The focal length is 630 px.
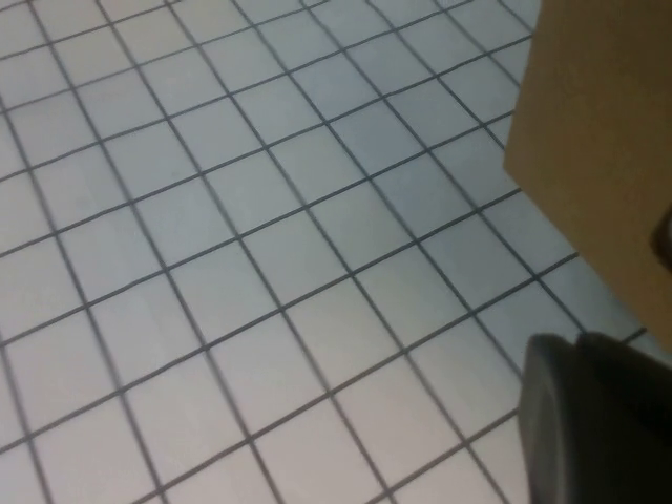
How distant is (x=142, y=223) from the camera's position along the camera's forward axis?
35.4cm

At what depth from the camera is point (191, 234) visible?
0.350 m

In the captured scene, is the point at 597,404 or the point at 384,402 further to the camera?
the point at 384,402

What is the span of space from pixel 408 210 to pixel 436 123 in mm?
72

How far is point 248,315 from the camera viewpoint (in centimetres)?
32.3

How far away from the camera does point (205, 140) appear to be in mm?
388

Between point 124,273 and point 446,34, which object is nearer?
point 124,273

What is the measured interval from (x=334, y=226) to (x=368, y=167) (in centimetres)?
4.8

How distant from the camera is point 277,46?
17.22 inches

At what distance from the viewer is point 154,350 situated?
0.312m

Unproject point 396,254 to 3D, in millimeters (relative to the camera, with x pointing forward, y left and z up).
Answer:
(344, -37, 2)

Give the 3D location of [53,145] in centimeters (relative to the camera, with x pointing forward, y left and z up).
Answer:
(38.4, 16.5, 6.8)

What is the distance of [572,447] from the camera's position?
70mm

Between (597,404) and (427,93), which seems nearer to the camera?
(597,404)

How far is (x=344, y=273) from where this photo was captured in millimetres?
338

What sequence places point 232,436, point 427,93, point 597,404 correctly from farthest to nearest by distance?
point 427,93, point 232,436, point 597,404

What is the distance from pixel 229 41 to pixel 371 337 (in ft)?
0.795

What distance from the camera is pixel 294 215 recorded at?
0.357 meters

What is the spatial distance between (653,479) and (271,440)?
24.2cm

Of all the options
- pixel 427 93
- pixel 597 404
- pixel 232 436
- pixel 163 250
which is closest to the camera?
pixel 597 404

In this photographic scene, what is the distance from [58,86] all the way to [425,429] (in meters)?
0.313

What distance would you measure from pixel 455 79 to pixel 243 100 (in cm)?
14.0

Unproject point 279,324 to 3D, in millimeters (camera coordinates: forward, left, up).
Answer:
(321, 24, -34)
